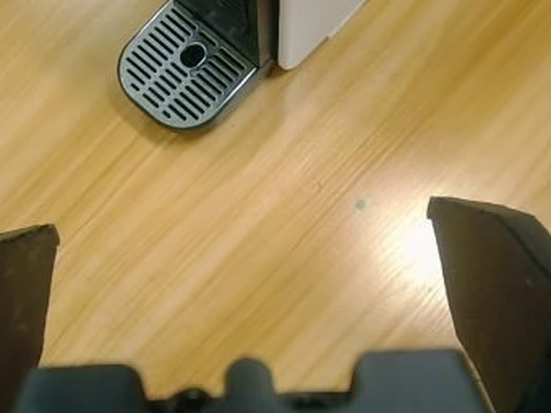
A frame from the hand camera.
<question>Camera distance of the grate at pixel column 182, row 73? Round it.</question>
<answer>34 cm</answer>
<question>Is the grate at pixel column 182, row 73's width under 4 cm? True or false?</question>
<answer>False</answer>
